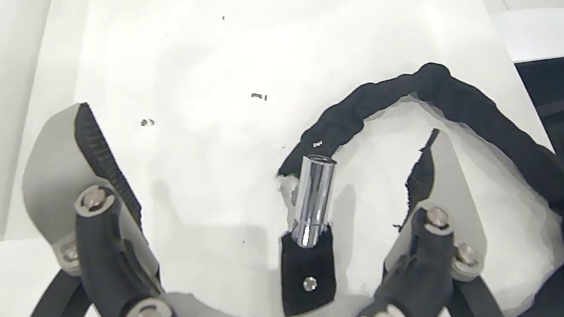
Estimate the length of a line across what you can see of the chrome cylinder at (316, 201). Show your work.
Physical size ≈ 1.7 cm
Opposite edges: (296, 199), (328, 203)
Size in the image = √((328 - 296)² + (203 - 199)²) = 32 px
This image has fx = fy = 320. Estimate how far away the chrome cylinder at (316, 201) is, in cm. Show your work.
Depth = focal length · physical size / size in the image = 320 · 1.7 / 32 = 17.0 cm
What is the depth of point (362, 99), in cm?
21.3
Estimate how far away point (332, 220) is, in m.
0.20
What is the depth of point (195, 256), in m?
0.18
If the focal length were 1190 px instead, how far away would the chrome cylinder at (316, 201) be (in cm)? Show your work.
Depth = focal length · physical size / size in the image = 1190 · 1.7 / 32 = 63.2 cm
